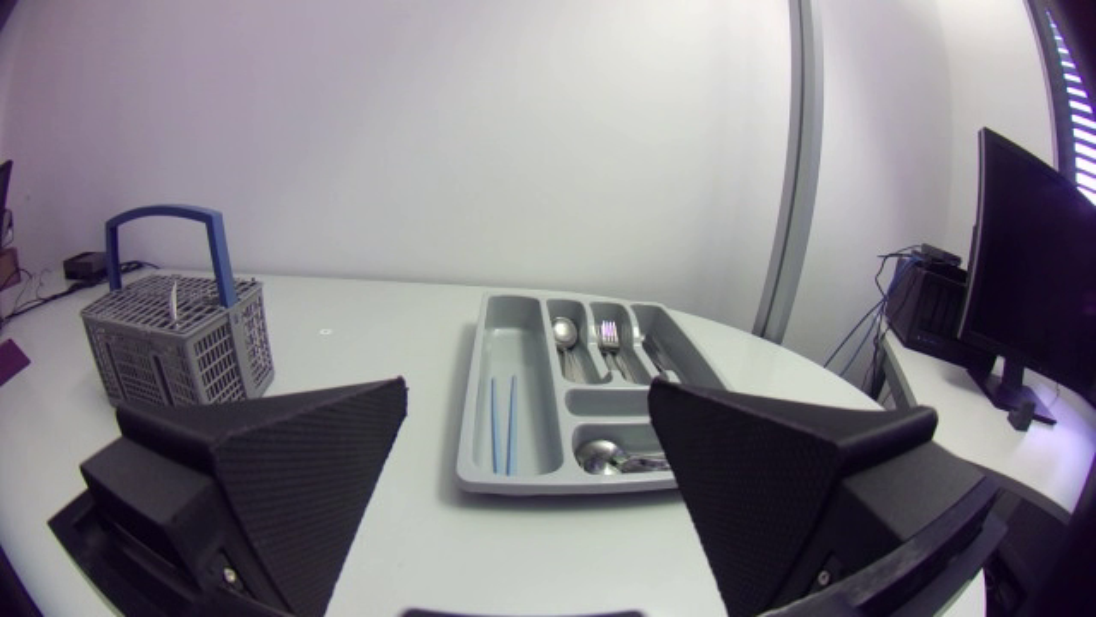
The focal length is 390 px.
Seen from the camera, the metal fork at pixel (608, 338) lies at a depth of 22.3 inches.
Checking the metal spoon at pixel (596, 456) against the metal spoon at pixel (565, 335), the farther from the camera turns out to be the metal spoon at pixel (565, 335).
